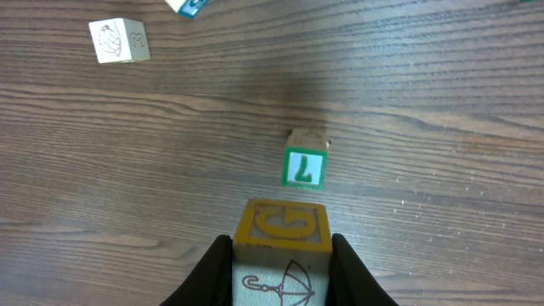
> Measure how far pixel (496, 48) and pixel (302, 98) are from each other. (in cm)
Approx. 14.8 centimeters.
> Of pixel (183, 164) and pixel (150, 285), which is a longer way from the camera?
Pixel (150, 285).
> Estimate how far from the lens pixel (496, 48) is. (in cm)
Approx. 20.2 centimeters.
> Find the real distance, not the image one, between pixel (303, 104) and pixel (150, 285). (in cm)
Approx. 28.0 centimeters.
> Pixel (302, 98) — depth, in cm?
Approx. 23.4 centimeters.
